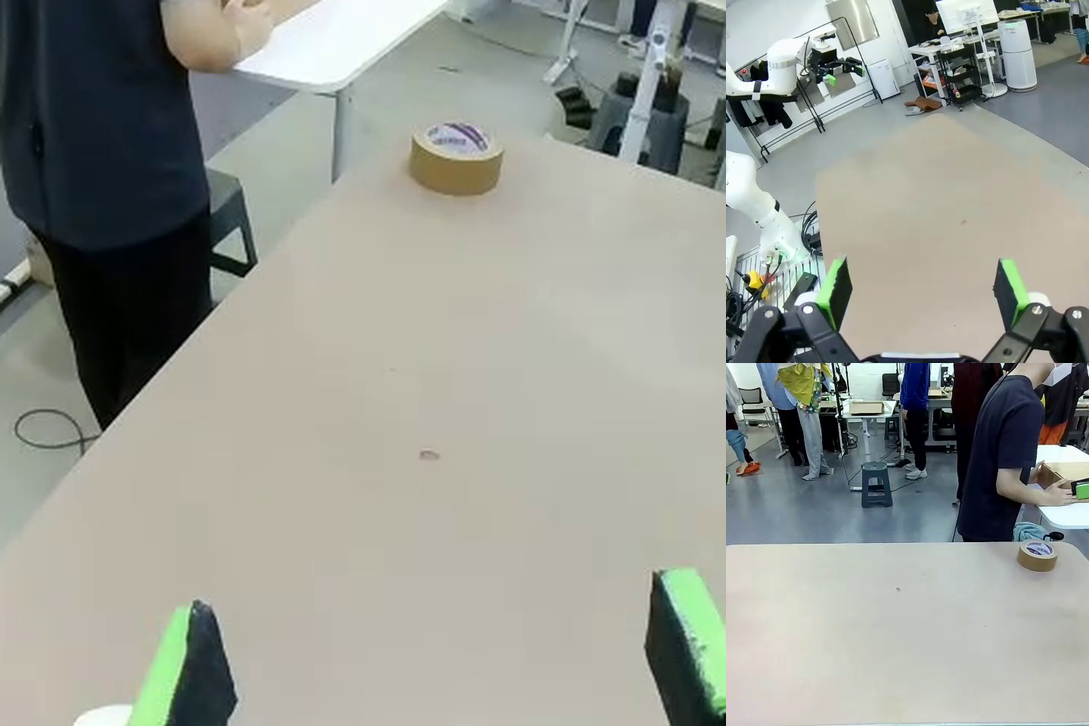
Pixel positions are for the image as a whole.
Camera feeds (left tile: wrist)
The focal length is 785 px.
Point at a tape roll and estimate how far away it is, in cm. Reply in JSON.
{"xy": [453, 159], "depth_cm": 85.9}
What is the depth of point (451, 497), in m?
0.586
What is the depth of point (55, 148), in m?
0.883
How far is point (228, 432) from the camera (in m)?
0.617
